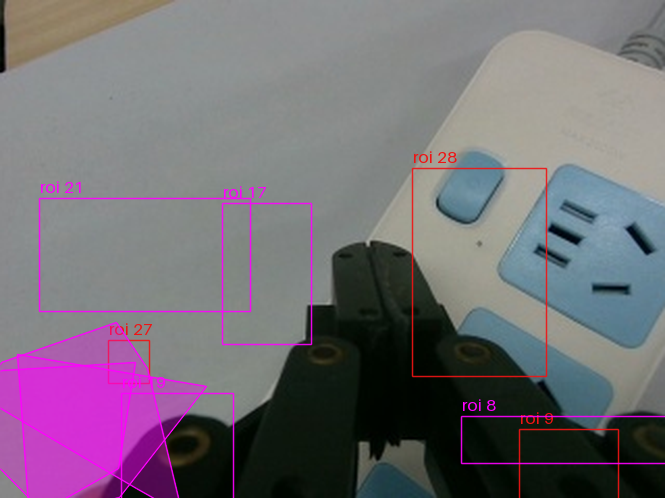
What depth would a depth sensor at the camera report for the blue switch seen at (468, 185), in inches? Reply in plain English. Roughly 4.4 inches from the viewpoint.
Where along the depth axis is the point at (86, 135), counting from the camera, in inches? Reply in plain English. Depth: 7.4 inches.
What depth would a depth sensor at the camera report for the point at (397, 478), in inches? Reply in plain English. Estimated at 3.9 inches.
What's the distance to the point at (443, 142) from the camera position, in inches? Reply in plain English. Roughly 4.7 inches from the viewpoint.
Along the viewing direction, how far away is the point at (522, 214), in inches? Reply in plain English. Looks like 4.3 inches.
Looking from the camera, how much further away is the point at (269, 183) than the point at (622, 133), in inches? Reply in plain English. Estimated 2.1 inches.
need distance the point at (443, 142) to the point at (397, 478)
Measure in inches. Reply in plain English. Somewhere around 3.3 inches.
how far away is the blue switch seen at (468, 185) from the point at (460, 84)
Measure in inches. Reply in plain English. It comes to 2.4 inches.
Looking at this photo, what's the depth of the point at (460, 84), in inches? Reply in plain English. Estimated at 6.1 inches.
